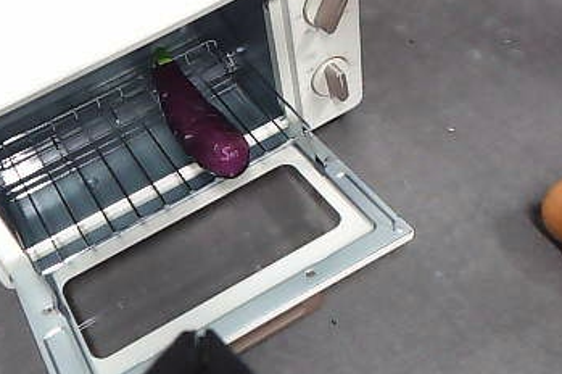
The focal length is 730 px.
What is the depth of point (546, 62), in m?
0.696
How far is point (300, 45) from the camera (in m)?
0.593
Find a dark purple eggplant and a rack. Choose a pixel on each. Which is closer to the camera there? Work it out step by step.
Dark purple eggplant: at (208, 137), depth ≈ 56.5 cm
Rack: at (82, 174), depth ≈ 68.3 cm
Depths: 56.5 < 68.3
Closer: dark purple eggplant
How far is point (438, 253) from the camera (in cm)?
59.0
